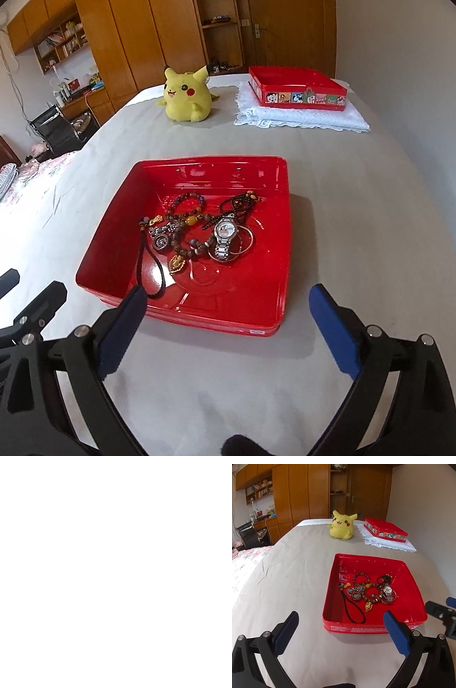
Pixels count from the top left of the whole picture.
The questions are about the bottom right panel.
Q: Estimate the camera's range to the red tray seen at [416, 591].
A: 25cm
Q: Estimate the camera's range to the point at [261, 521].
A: 157cm
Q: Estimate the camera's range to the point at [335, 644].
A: 20cm
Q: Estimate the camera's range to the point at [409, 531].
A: 137cm
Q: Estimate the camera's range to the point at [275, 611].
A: 24cm
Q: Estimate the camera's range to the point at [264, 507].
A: 179cm
